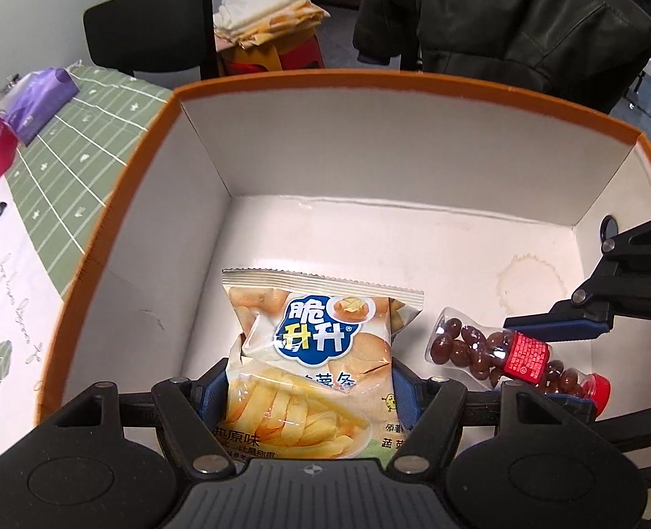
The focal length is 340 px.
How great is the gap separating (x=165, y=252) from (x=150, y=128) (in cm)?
7.5

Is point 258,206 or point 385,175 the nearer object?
point 385,175

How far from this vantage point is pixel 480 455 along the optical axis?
0.06m

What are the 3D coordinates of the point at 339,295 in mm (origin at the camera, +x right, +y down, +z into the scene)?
(6, 14, 155)

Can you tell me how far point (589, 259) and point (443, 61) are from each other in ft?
1.25

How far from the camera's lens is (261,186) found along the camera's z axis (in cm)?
25.9

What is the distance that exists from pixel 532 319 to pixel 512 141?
10.5 centimetres

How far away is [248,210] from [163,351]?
0.13m

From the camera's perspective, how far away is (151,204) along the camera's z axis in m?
0.17

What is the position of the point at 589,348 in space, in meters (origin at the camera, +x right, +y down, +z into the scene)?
(0.191, 0.056, 0.186)

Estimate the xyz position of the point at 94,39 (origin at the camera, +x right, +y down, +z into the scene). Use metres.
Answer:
(-0.498, -0.510, 0.497)

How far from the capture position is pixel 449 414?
77 millimetres

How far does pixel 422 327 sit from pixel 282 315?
0.340 ft

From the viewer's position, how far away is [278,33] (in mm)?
710

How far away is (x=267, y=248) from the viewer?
250 millimetres

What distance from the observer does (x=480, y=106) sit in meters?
0.16

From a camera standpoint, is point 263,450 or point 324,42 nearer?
point 263,450

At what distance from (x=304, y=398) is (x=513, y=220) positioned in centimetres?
21.2

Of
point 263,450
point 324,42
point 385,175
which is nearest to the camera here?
point 263,450

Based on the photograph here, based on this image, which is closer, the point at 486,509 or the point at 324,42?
the point at 486,509

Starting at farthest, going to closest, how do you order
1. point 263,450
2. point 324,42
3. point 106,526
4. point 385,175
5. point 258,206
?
1. point 324,42
2. point 258,206
3. point 385,175
4. point 263,450
5. point 106,526

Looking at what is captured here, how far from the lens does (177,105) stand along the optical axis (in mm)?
179

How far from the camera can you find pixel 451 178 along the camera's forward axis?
0.705ft
